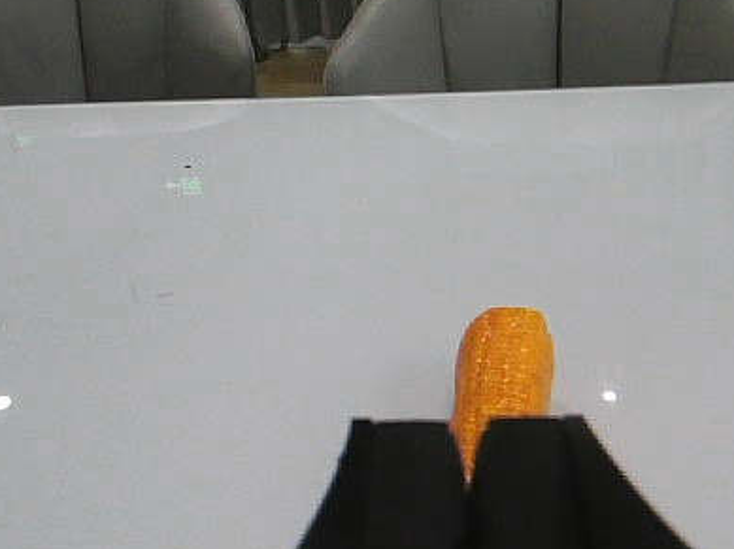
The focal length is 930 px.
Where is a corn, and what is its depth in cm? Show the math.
Position in the image: (504, 361)
Edges: (455, 391), (550, 398)
Apparent span = √((550 − 455)² + (398 − 391)²) = 95 px
Physical span ≈ 3.9 cm
Distance = focal length × physical span / apparent span = 930 × 3.9 / 95 = 38.2 cm
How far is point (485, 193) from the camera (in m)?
0.667
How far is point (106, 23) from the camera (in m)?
1.181
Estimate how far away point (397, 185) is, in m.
0.687
